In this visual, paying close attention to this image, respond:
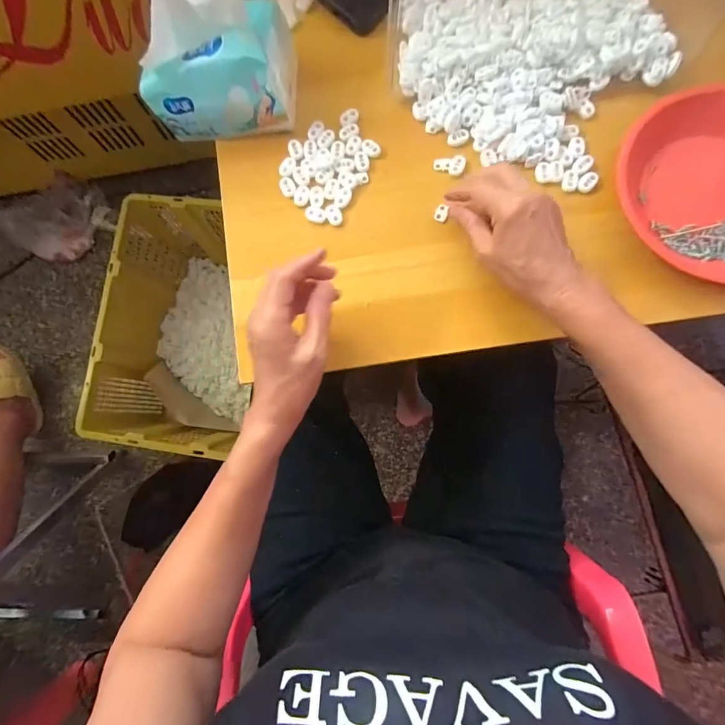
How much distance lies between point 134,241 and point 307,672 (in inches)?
31.11

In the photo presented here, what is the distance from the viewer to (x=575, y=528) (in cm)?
86.0

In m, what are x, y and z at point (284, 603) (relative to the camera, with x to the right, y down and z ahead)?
(-0.096, 0.288, 0.459)

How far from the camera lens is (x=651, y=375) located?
11.81 inches

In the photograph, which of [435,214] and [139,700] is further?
[435,214]

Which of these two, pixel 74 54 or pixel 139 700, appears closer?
pixel 139 700

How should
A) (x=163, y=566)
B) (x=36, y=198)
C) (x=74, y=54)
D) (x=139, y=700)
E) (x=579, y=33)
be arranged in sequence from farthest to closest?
(x=36, y=198)
(x=74, y=54)
(x=579, y=33)
(x=163, y=566)
(x=139, y=700)

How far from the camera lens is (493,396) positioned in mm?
493

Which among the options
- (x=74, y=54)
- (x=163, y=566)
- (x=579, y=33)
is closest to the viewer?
(x=163, y=566)

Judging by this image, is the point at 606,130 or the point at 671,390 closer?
the point at 671,390

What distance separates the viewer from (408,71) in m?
0.405

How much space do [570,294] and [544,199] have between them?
0.080m

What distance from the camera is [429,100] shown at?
408mm

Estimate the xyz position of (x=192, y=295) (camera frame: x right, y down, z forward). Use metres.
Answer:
(-0.409, -0.160, 0.883)

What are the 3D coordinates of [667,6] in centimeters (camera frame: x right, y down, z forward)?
(30.6, -36.2, 40.9)

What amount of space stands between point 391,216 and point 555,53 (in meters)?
0.228

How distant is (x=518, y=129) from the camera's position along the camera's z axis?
0.404 m

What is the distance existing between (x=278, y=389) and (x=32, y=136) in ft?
3.096

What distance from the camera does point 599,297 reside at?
32.2 cm

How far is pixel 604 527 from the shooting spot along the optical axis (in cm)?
85.9

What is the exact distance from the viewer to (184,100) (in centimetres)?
37.1

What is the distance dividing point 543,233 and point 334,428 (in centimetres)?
33.8

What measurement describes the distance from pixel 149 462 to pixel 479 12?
1004 millimetres
